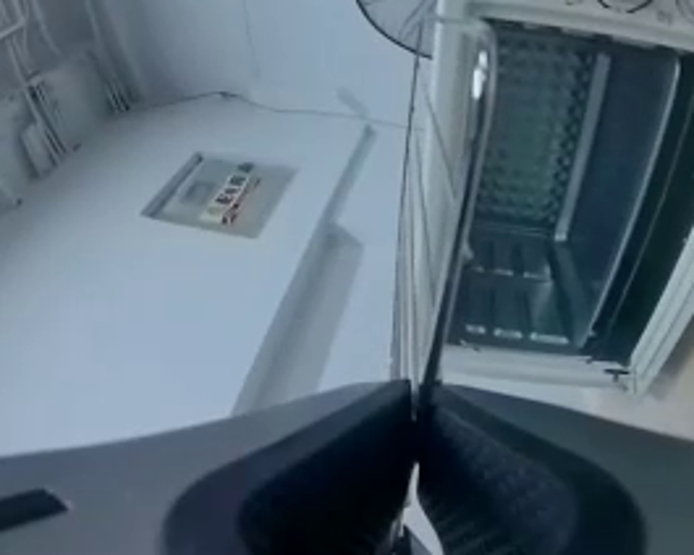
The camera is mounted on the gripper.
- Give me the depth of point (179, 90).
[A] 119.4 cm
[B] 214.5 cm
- B
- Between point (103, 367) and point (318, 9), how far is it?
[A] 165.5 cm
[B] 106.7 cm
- A
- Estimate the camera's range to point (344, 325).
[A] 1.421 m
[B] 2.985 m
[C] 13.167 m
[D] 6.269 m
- A
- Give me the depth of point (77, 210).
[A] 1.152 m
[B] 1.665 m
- B
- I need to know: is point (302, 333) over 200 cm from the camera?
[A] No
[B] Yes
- A
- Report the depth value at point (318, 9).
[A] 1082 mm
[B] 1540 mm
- B
